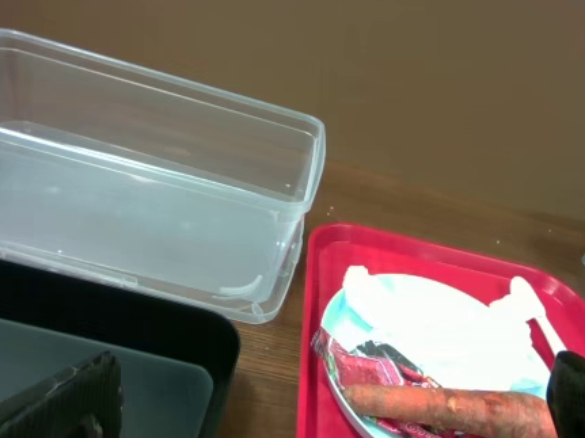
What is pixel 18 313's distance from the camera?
0.931 feet

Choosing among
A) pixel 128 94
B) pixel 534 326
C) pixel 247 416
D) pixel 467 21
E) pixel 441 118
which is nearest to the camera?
pixel 247 416

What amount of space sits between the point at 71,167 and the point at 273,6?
0.346 m

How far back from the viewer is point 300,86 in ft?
1.866

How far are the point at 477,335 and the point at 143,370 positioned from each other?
256mm

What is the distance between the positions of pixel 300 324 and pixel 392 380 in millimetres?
83

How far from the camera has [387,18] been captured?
515 mm

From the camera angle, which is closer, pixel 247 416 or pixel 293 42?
pixel 247 416

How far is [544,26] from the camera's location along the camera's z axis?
0.496 metres

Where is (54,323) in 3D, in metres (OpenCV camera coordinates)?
(-0.144, 0.064, 0.284)

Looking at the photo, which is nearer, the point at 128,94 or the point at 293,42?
the point at 128,94

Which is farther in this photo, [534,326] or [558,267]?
[558,267]

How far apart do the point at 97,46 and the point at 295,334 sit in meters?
0.461

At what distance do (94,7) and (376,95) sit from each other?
359 millimetres

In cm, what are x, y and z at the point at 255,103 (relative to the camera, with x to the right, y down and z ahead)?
(-3.4, -11.0, 42.6)

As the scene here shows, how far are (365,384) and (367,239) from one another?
19.0 centimetres

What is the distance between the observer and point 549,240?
1.870 ft

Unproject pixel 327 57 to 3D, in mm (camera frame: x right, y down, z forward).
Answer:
(45, -201, 546)

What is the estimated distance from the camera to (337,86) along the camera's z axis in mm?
563

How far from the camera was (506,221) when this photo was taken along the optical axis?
58.6 centimetres

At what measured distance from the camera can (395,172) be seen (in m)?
0.615

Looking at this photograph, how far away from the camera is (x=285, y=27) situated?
0.535 m

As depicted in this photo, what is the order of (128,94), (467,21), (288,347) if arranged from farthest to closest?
(467,21), (128,94), (288,347)
